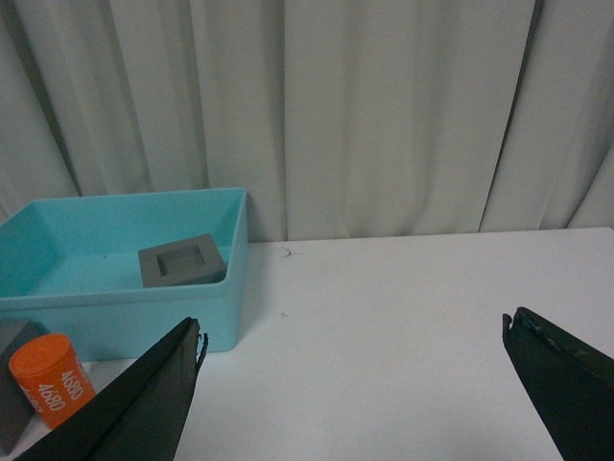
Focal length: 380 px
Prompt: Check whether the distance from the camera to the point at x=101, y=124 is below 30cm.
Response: Nope

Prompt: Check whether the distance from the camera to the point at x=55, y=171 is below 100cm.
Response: Yep

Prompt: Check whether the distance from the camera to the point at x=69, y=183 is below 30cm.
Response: Nope

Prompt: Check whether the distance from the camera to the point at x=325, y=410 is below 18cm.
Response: Nope

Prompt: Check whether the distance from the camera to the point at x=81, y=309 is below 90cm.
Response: Yep

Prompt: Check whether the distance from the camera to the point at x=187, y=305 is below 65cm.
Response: Yep

